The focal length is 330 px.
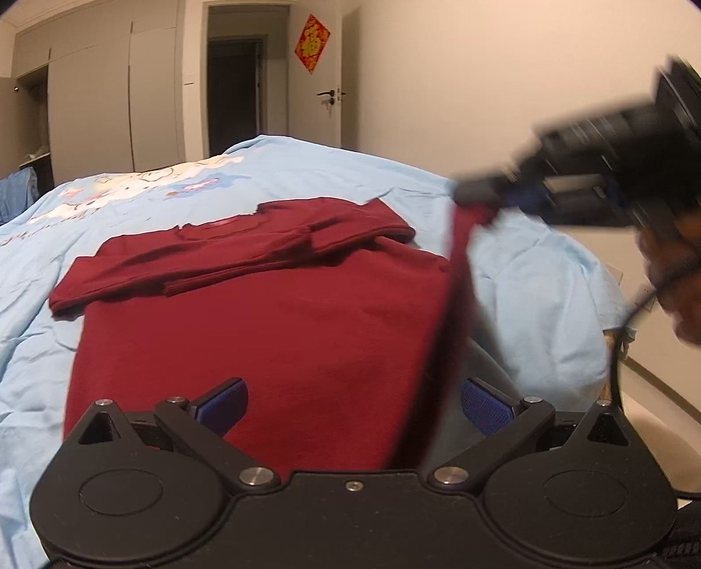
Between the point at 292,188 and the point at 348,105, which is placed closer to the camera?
the point at 292,188

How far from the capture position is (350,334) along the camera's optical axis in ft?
0.84

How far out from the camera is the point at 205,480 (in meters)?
0.05

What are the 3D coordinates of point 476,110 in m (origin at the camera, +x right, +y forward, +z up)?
(0.684, 1.549, 0.966)

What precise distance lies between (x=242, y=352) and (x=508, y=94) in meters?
1.73

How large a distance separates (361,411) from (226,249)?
281 mm

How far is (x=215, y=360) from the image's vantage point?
0.23 meters

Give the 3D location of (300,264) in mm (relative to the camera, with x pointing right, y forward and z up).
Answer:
(-56, 373, 23)

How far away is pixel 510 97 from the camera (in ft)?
4.38

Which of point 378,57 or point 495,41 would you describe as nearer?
point 495,41

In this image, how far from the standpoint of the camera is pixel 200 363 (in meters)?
0.22

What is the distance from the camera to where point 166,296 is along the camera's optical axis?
1.023 ft

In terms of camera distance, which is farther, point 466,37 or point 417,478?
point 466,37

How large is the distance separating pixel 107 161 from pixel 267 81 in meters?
2.33

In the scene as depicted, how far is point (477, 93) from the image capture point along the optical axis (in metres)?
1.50

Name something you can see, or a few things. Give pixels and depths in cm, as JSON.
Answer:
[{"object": "dark red sweater", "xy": [271, 323], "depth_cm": 27.2}]

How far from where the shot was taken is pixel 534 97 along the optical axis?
3.979 ft

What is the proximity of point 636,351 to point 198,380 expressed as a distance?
1.60 meters
